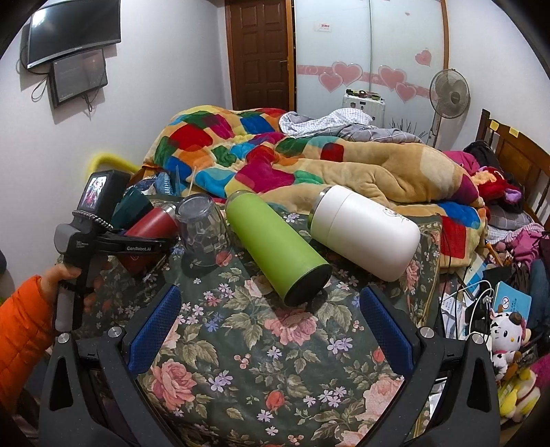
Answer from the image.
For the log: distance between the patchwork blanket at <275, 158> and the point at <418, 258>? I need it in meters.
0.524 meters
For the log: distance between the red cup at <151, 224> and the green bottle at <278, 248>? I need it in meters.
0.199 meters
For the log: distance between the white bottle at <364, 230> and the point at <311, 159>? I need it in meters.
0.505 meters
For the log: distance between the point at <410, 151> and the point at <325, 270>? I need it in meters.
0.530 meters
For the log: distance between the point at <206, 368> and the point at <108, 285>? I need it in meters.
0.222 meters
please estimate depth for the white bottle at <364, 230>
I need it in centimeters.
22.7 centimeters
